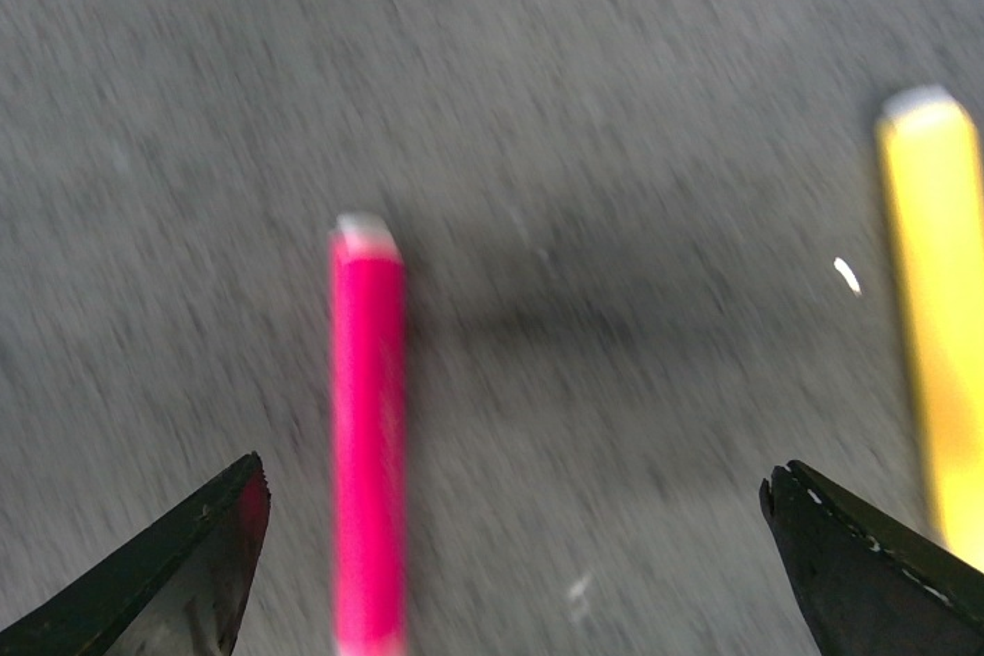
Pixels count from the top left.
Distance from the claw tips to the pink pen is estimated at 3 inches.
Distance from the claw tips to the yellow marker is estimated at 5 inches.
